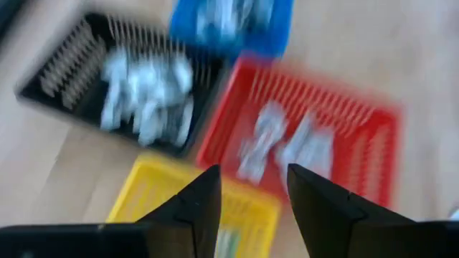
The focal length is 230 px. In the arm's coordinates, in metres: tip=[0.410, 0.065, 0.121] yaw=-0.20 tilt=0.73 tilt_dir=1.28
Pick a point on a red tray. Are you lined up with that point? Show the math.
Red tray: at (362, 117)
Spot straight below the gripper: (239, 189)
Offset right in the picture ~ 0.123 m
Offset up in the picture ~ 0.072 m
Picture right, in the arm's axes = (cos(yaw), sin(yaw)) = (cos(-0.20), sin(-0.20)) = (0.980, -0.199)
Picture up, in the arm's axes = (-sin(yaw), cos(yaw)) = (0.199, 0.980)
Move = offset right * picture right + offset up * picture up = 0.123 * (0.980, -0.199) + 0.072 * (0.199, 0.980) = (0.135, 0.046) m
Target = tip + move = (0.410, 0.065) + (0.135, 0.046) = (0.545, 0.111) m
Length of the move = sqrt(0.135**2 + 0.046**2) = 0.143 m
Lined up (within 0.02 m)? 0.143 >= 0.02, so no
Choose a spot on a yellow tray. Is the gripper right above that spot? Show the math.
Yellow tray: at (160, 176)
Spot straight below the gripper: (239, 189)
Offset right in the picture ~ -0.062 m
Offset up in the picture ~ 0.013 m
Picture right, in the arm's axes = (cos(yaw), sin(yaw)) = (cos(-0.20), sin(-0.20)) = (0.980, -0.199)
Picture up, in the arm's axes = (-sin(yaw), cos(yaw)) = (0.199, 0.980)
Move = offset right * picture right + offset up * picture up = -0.062 * (0.980, -0.199) + 0.013 * (0.199, 0.980) = (-0.058, 0.025) m
Target = tip + move = (0.410, 0.065) + (-0.058, 0.025) = (0.352, 0.090) m
Length of the move = sqrt((-0.058)**2 + 0.025**2) = 0.063 m
Lined up (within 0.02 m)? 0.063 >= 0.02, so no
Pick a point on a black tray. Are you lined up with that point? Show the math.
Black tray: at (66, 87)
Spot straight below the gripper: (239, 189)
Offset right in the picture ~ -0.163 m
Offset up in the picture ~ 0.101 m
Picture right, in the arm's axes = (cos(yaw), sin(yaw)) = (cos(-0.20), sin(-0.20)) = (0.980, -0.199)
Picture up, in the arm's axes = (-sin(yaw), cos(yaw)) = (0.199, 0.980)
Move = offset right * picture right + offset up * picture up = -0.163 * (0.980, -0.199) + 0.101 * (0.199, 0.980) = (-0.140, 0.131) m
Target = tip + move = (0.410, 0.065) + (-0.140, 0.131) = (0.270, 0.196) m
Length of the move = sqrt((-0.140)**2 + 0.131**2) = 0.192 m
Lined up (within 0.02 m)? 0.192 >= 0.02, so no
